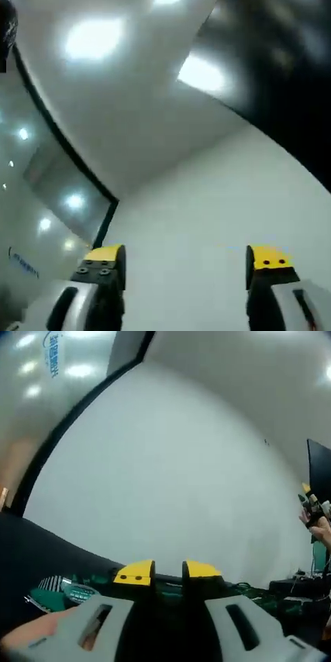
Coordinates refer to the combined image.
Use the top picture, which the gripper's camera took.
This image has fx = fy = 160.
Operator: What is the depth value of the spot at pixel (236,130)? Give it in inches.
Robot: 49.9 inches
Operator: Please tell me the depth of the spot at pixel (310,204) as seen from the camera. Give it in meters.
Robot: 0.441 meters
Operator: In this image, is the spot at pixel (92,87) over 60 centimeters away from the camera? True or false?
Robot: true
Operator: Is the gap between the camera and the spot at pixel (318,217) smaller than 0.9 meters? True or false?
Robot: true
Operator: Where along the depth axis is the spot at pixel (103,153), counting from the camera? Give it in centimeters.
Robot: 142.3 centimeters
